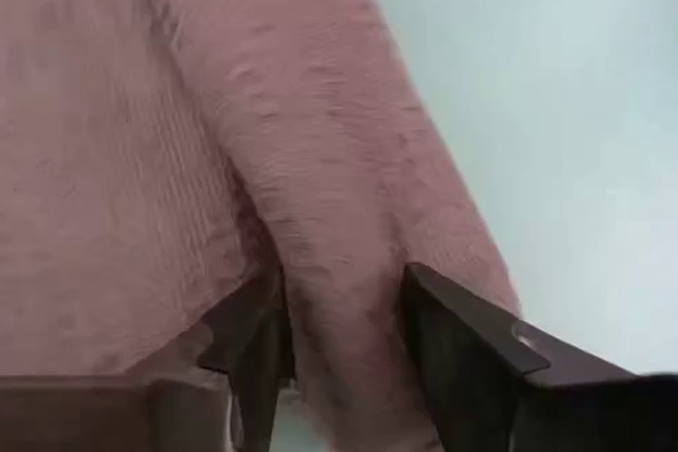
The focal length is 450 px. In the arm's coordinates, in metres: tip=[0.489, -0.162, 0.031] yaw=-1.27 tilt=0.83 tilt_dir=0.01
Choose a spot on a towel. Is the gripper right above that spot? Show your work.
Towel: at (339, 300)
Where the gripper would land: (344, 287)
Error right in the picture: about 0.000 m
Error up in the picture: about -0.003 m
Picture right, in the arm's axes = (cos(yaw), sin(yaw)) = (cos(-1.27), sin(-1.27)) = (0.296, -0.955)
Picture up, in the arm's axes = (-sin(yaw), cos(yaw)) = (0.955, 0.296)
Move = error right * picture right + error up * picture up = 0.000 * (0.296, -0.955) + (-0.003) * (0.955, 0.296) = (-0.003, -0.001) m
Target = tip + move = (0.489, -0.162) + (-0.003, -0.001) = (0.486, -0.163) m
Distance to move = sqrt((-0.003)^2 + (-0.001)^2) = 0.003 m
Lined up (within 0.02 m)? 0.003 < 0.02, so yes
